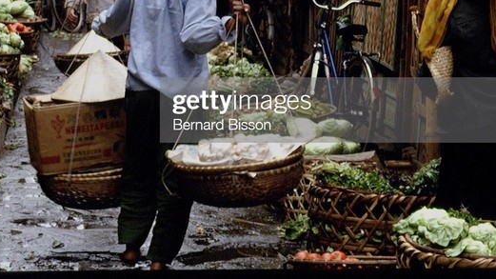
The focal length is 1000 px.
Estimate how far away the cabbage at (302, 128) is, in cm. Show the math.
Edges: (286, 123), (318, 133)
Real size: about 30.8 cm
Size in pixels = sqrt((318 - 286)^2 + (133 - 123)^2) = 34 px
Depth = focal length * real size / size in pixels = 1000 * 30.8 / 34 = 905.9 cm
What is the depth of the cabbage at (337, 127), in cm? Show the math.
Edges: (316, 125), (352, 130)
Real size: about 33.5 cm
Size in pixels = sqrt((352 - 316)^2 + (130 - 125)^2) = 36 px
Depth = focal length * real size / size in pixels = 1000 * 33.5 / 36 = 930.6 cm
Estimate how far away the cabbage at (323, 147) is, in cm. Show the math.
Edges: (305, 145), (343, 145)
Real size: about 33.2 cm
Size in pixels = 343 - 305 = 38 px
Depth = focal length * real size / size in pixels = 1000 * 33.2 / 38 = 873.7 cm
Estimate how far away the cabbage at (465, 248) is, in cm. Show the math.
Edges: (445, 251), (490, 250)
Real size: about 24.1 cm
Size in pixels = sqrt((490 - 445)^2 + (251 - 250)^2) = 45 px
Depth = focal length * real size / size in pixels = 1000 * 24.1 / 45 = 535.6 cm
